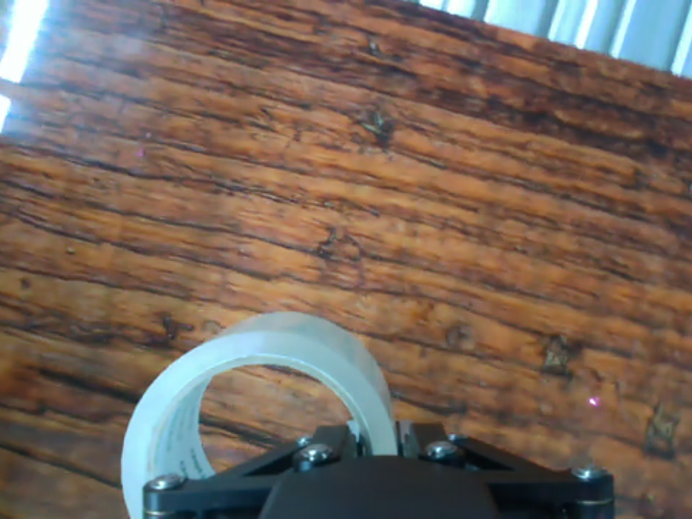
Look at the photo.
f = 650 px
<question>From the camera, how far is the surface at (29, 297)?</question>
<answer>0.402 meters</answer>
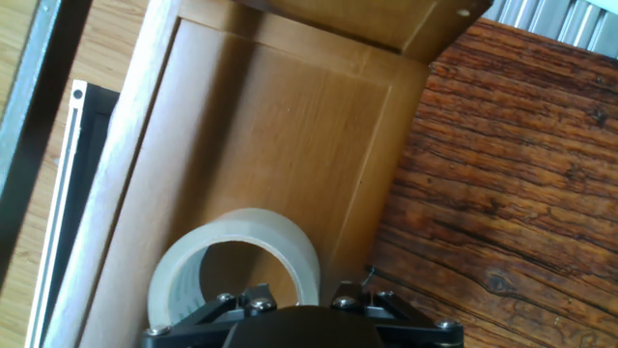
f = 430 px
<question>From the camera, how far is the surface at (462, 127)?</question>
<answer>0.567 meters</answer>
